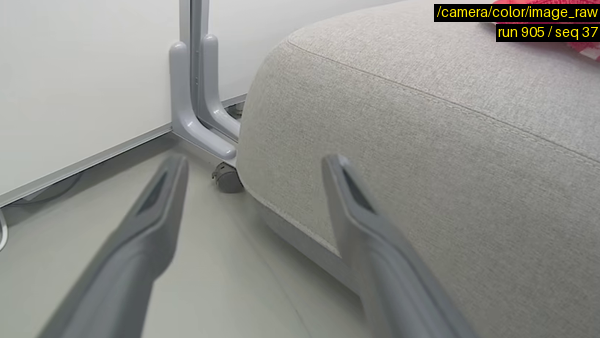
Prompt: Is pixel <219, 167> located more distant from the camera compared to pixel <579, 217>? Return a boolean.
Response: true

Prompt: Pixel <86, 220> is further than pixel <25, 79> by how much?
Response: about 5.4 inches

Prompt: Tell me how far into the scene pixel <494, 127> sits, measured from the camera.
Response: about 12.3 inches

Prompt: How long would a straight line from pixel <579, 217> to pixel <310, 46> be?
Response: about 11.6 inches

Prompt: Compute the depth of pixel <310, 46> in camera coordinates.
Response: about 16.2 inches

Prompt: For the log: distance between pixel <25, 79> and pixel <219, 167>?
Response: about 13.3 inches

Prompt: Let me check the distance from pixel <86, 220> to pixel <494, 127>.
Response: about 23.3 inches

